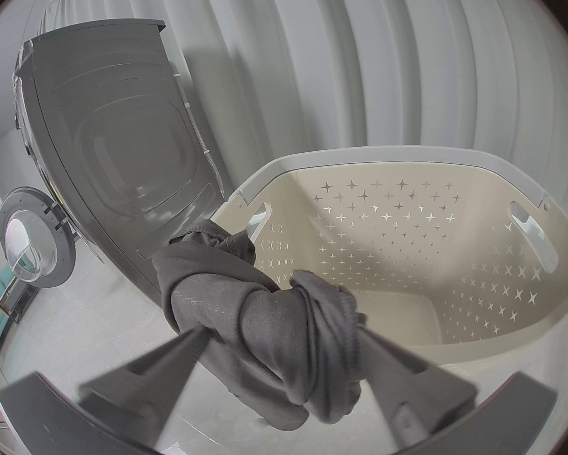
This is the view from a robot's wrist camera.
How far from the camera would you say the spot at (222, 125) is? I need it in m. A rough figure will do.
approximately 0.58 m
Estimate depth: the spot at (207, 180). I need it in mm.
approximately 502 mm
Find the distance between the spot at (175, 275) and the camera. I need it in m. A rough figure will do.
approximately 0.09 m
